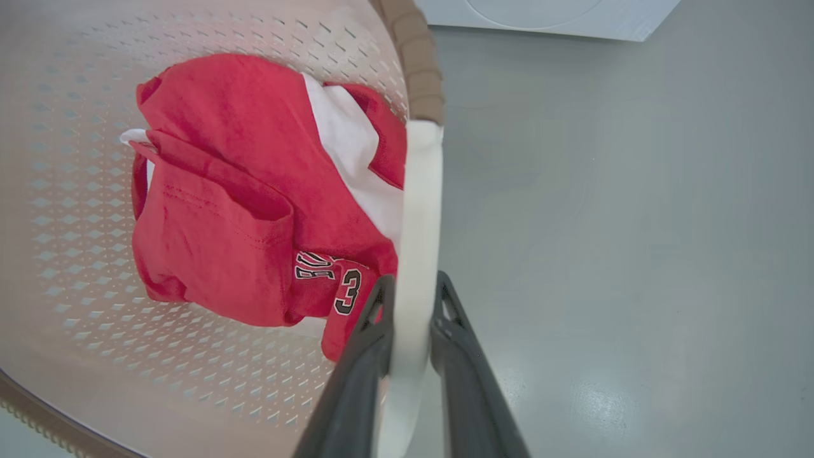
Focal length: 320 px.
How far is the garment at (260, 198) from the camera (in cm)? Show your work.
Real span ≈ 14.0 cm
Opposite edges: (228, 316), (296, 72)
Span in the image = √((296 - 228)² + (316 - 72)²) = 253 px
Depth = focal length × real span / span in the image = 320 × 14.0 / 253 = 17.7 cm
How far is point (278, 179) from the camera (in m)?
0.170
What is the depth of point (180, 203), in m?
0.175
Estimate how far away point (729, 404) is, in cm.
28.4
